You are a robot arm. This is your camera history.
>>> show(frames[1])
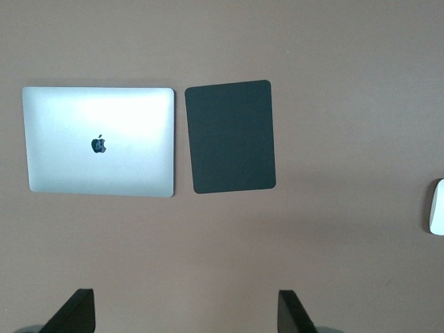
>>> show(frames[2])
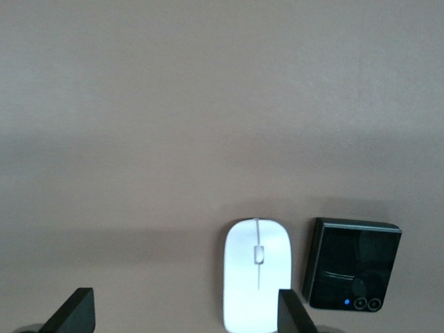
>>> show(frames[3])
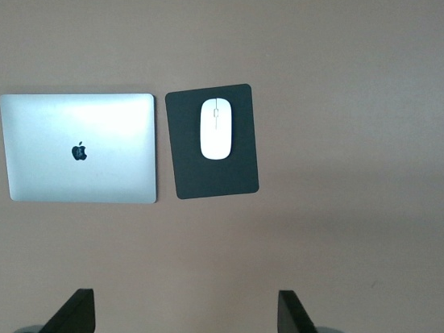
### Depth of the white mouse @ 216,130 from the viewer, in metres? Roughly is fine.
0.58 m.

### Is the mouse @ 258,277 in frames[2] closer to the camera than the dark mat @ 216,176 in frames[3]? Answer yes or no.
Yes.

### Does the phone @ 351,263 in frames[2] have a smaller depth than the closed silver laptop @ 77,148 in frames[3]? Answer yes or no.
Yes.

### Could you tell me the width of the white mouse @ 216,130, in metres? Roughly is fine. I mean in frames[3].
0.06 m.

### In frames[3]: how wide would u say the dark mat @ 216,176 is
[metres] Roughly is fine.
0.16 m.

